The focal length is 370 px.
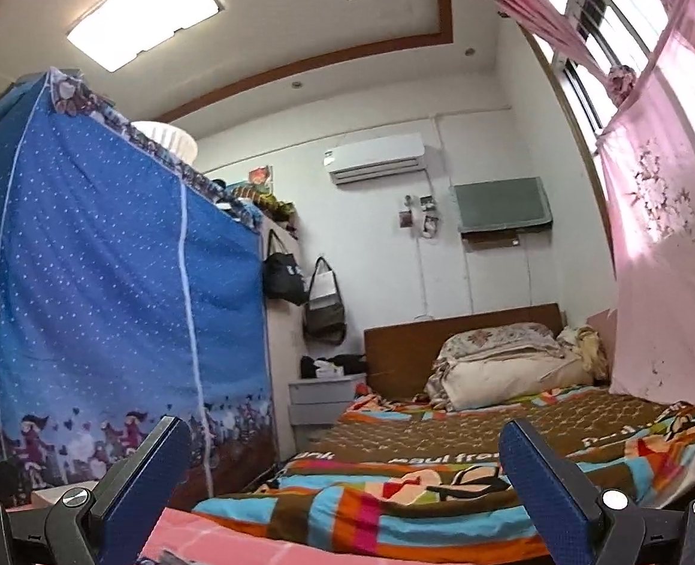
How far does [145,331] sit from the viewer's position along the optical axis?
106.3cm

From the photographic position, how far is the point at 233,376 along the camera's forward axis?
5.022 feet

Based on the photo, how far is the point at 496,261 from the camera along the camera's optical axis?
255.7 cm

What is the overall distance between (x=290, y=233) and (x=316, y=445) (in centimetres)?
195.8

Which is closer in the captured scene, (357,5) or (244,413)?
(244,413)

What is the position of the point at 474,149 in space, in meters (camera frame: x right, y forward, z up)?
(1.036, 2.773, 1.103)

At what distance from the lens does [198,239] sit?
58.43 inches

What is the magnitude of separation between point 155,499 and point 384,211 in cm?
285.8

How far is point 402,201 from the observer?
2829 millimetres

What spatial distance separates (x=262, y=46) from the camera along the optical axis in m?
2.63

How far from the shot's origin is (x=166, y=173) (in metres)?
1.33

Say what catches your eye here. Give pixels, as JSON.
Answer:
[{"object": "ceiling light", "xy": [145, 2]}]

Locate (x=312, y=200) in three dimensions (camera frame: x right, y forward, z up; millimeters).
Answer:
(-290, 3030, 691)

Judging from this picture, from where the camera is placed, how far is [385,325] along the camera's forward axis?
2.67 meters

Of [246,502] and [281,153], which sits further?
[281,153]

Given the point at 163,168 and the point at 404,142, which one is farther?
the point at 404,142

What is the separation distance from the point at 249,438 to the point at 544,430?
124.3cm

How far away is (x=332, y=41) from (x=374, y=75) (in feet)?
1.71
